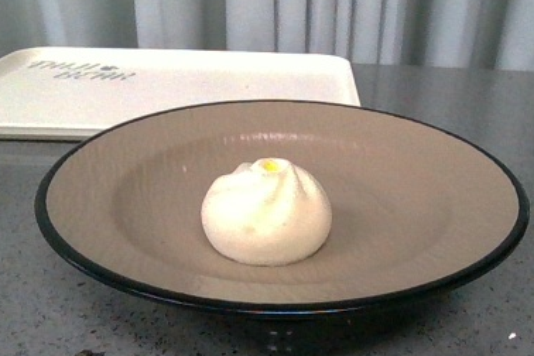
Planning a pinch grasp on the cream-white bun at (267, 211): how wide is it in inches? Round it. Close to 2 inches.
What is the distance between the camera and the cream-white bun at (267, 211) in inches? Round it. The cream-white bun at (267, 211) sits about 9 inches away.
